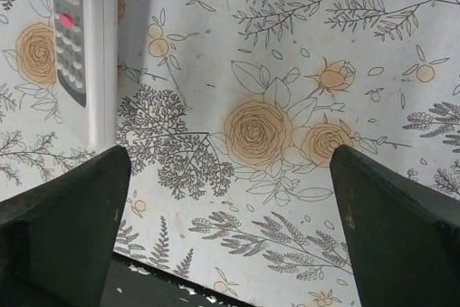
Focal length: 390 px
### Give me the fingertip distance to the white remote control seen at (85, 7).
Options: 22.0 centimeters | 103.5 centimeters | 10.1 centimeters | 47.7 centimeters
10.1 centimeters

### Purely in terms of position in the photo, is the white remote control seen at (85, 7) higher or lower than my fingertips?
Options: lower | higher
higher

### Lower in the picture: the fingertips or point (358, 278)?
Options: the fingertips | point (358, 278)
point (358, 278)

